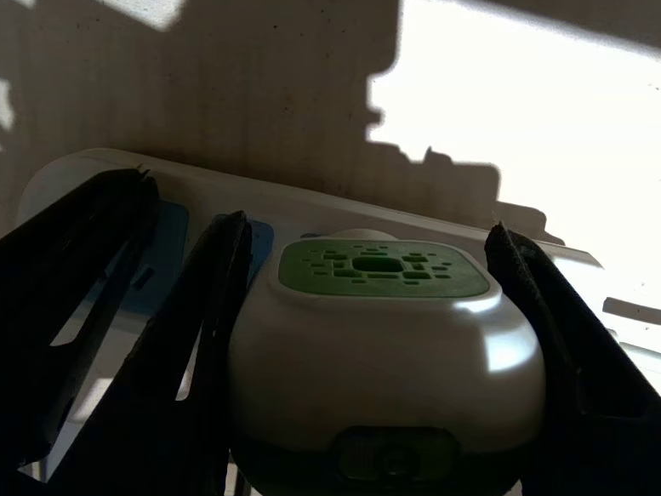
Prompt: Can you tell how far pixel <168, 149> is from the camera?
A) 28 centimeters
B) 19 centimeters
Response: B

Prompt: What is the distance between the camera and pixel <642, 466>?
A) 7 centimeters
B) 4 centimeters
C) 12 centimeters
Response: A

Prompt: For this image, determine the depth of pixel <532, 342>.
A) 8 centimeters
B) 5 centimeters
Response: A

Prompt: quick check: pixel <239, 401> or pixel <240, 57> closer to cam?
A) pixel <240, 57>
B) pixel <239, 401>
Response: B

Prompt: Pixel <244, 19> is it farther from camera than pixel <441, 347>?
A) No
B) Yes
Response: B

